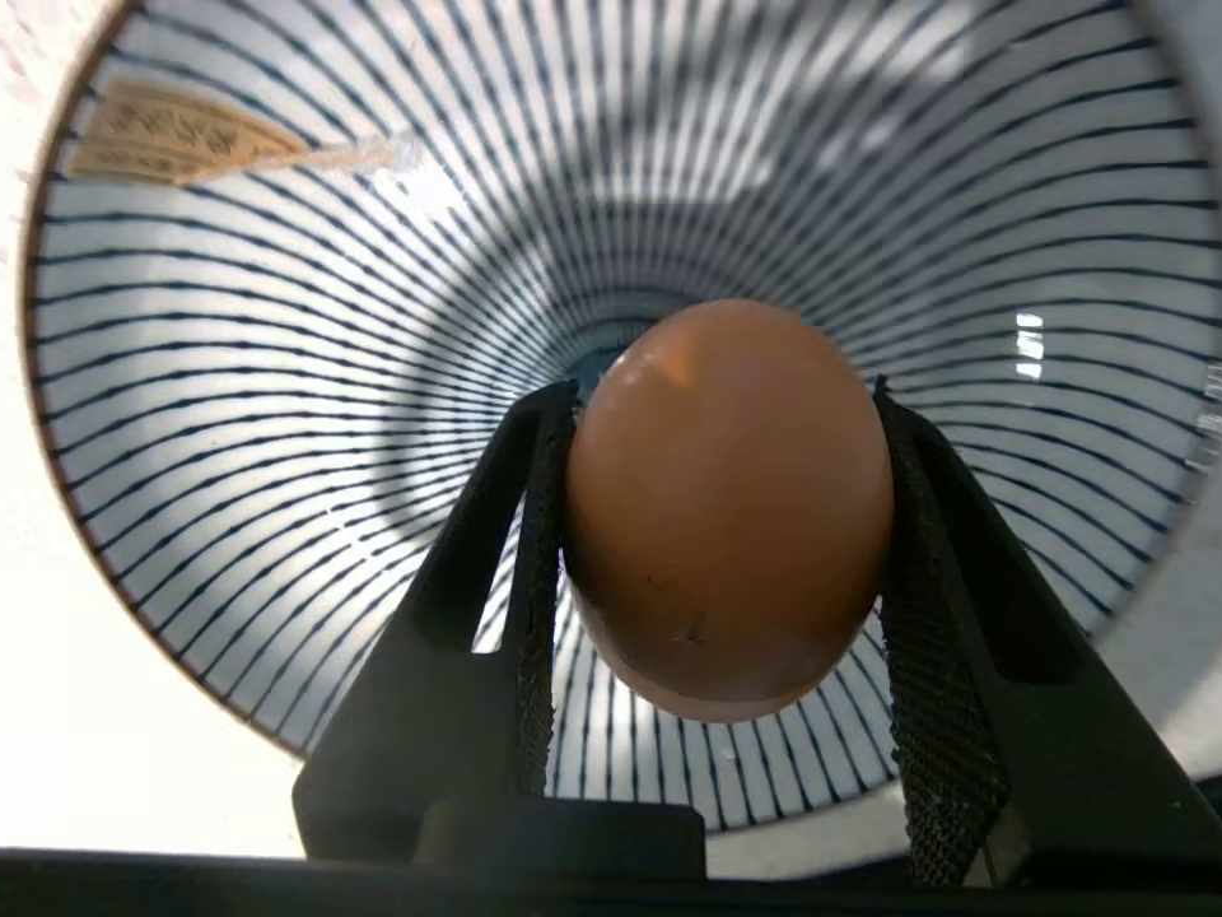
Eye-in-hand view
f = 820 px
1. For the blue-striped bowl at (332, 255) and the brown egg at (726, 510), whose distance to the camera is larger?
the blue-striped bowl
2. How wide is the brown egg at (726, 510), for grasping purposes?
4.2 centimetres
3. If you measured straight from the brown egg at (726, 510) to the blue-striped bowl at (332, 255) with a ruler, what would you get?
7.9 centimetres
